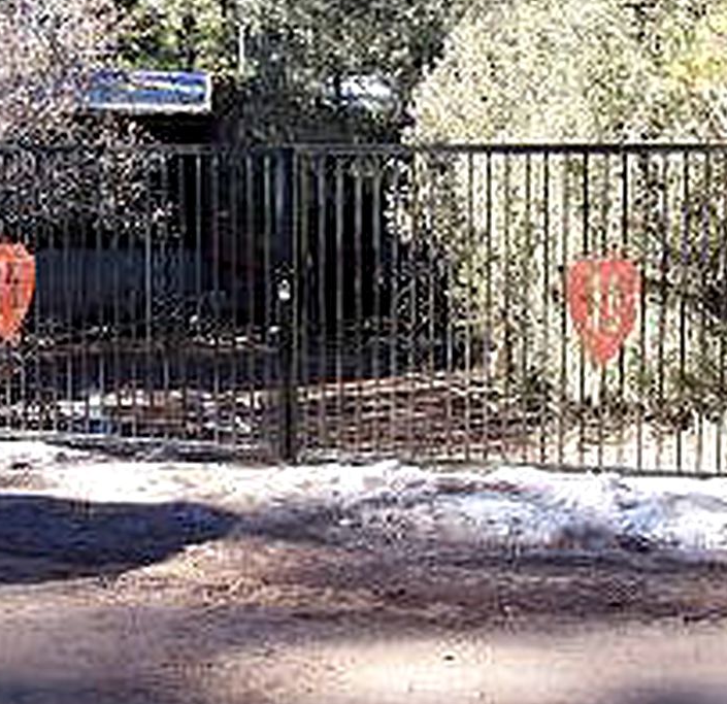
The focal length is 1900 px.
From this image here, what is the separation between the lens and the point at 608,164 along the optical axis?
54.4ft

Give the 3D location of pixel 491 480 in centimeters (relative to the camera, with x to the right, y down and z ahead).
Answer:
(68, 69, 1016)

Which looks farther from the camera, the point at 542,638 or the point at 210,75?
the point at 210,75

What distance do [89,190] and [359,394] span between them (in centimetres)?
278

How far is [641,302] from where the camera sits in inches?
576

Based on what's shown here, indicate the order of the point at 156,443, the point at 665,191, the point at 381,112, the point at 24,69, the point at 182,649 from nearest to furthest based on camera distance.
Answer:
the point at 182,649 → the point at 156,443 → the point at 665,191 → the point at 24,69 → the point at 381,112

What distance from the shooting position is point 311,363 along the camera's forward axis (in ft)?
63.4

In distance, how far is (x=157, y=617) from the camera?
766cm

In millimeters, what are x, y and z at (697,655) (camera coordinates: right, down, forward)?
(1250, 1134, 7162)

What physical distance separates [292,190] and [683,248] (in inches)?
174

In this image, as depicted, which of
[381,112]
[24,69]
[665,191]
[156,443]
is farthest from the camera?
[381,112]

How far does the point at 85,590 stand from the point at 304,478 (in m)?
2.37

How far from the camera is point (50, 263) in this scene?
16.3 meters

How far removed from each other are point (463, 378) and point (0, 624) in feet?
33.3

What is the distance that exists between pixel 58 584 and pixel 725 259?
7893mm

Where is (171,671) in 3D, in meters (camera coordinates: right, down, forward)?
(-0.69, 1.16, 6.91)

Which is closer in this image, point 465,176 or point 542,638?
point 542,638

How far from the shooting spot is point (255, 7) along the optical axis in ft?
114

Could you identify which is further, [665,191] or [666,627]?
[665,191]

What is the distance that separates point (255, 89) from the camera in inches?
1304

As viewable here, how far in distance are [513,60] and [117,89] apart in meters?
5.57

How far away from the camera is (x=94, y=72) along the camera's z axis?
786 inches

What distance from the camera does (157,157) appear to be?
13.6m
